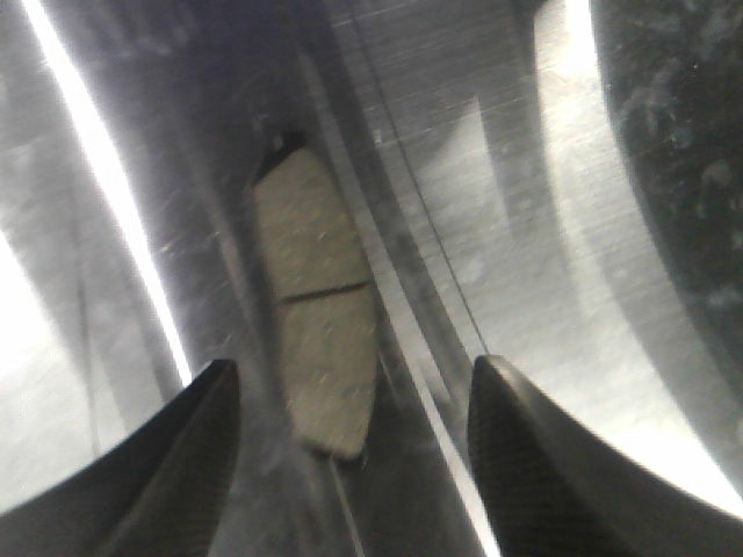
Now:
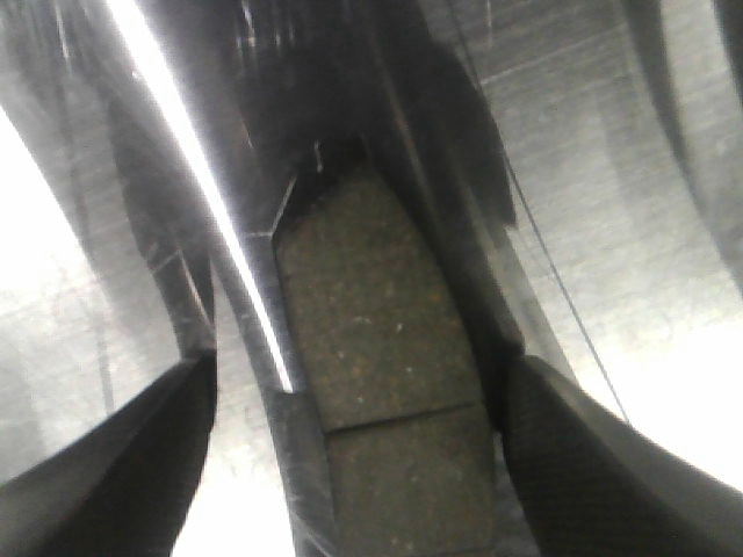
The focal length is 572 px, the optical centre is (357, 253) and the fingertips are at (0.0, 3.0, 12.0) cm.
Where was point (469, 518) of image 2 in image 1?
[362, 354]
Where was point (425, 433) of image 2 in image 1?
[336, 302]
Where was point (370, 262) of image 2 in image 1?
[305, 196]
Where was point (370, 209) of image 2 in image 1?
[307, 165]
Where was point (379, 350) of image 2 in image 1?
[309, 249]
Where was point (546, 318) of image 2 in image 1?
[416, 244]
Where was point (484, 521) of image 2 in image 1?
[371, 357]
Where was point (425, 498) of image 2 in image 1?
[335, 342]
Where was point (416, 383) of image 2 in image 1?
[330, 270]
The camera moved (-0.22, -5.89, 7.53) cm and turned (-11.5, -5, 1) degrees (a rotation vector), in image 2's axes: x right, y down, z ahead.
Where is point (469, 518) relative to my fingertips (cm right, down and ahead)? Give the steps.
In image 1: (362, 354)
Lens distortion: small
With the camera's turn undone = (362, 354) rotated by (11.5, 5, -1) degrees = (413, 238)
Shift in y = 238 - 518 = -280 px
Pixels from centre = 238 - 253 = -15 px
Depth = (focal length * move down - pixels from centre * move ahead) / shift = (572 * (-5.89) - (-15) * 7.53) / (-280) = (-3369.08 - (-112.95)) / (-280) = -3256.13 / (-280) = 11.6 cm
Right of the camera = (x - centre x) * depth / focal length = (469 - 357) * 11.6 / 572 = 2.3 cm
Down from the camera = (y - centre y) * depth / focal length = (518 - 253) * 11.6 / 572 = 5.4 cm
From the fingertips = (right, down, depth) - fingertips = (2.3, 5.4, 11.6) - (0.0, 3.0, 12.0) = (2.3, 2.4, -0.4) cm
Would closing now pinch that exact spot? no
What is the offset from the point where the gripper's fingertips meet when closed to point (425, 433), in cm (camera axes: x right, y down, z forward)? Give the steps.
In image 1: (336, 302)
Lens distortion: small
With the camera's turn undone = (336, 302) rotated by (11.5, 5, -1) degrees = (386, 187)
Shift in y = 187 - 433 = -246 px
Pixels from centre = 187 - 253 = -66 px
Depth = (focal length * move down - pixels from centre * move ahead) / shift = (572 * (-5.89) - (-66) * 7.53) / (-246) = (-3369.08 - (-496.98)) / (-246) = -2872.1 / (-246) = 11.7 cm
Right of the camera = (x - centre x) * depth / focal length = (425 - 357) * 11.7 / 572 = 1.4 cm
Down from the camera = (y - centre y) * depth / focal length = (433 - 253) * 11.7 / 572 = 3.7 cm
From the fingertips = (right, down, depth) - fingertips = (1.4, 3.7, 11.7) - (0.0, 3.0, 12.0) = (1.4, 0.7, -0.3) cm
Would closing now pinch that exact spot? yes
